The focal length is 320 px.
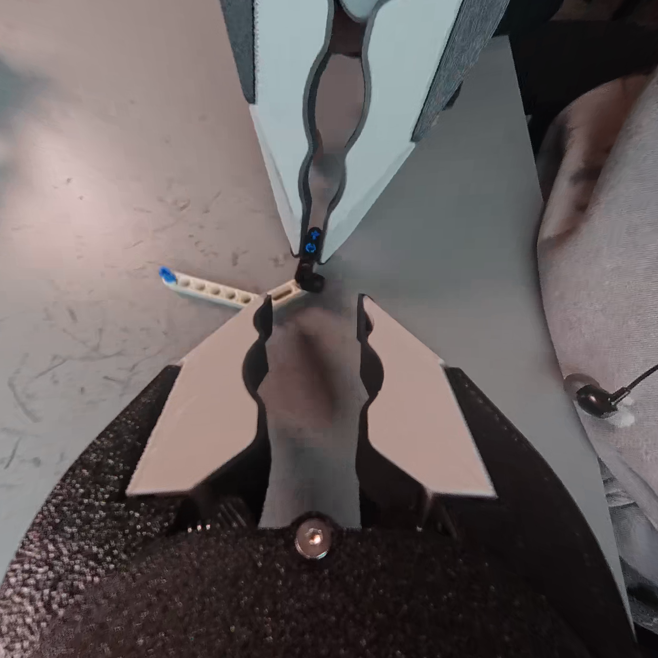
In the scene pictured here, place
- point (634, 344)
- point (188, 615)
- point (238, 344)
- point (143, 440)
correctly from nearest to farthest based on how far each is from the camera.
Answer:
point (188, 615)
point (143, 440)
point (238, 344)
point (634, 344)

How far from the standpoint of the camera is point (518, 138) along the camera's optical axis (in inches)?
7.92

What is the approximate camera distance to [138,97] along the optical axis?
0.622 feet

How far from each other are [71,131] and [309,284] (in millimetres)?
169

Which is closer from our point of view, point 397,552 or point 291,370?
point 397,552

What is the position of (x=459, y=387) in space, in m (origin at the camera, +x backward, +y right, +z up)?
(-0.089, 0.036, -0.016)

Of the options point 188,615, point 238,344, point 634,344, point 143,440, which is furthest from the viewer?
point 634,344

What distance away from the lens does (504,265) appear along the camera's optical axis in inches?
7.15

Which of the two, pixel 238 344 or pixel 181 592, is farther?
pixel 238 344

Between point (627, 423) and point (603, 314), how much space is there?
0.157 ft

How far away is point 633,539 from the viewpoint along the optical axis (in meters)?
0.160

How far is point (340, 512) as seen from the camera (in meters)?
0.146

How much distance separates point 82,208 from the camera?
0.561ft

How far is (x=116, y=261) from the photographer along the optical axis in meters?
0.166

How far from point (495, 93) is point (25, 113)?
0.931ft

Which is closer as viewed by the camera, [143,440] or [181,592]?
[181,592]

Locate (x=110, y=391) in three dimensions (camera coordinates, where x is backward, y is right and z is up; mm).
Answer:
(-151, -107, -31)

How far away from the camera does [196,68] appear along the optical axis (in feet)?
0.646

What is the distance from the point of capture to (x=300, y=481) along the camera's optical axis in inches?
5.84

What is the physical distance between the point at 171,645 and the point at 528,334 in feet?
0.615

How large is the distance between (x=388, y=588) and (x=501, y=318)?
159 millimetres

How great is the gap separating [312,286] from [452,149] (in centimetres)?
12.6

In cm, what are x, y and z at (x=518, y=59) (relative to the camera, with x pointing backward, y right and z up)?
(-28.6, 16.3, 23.2)
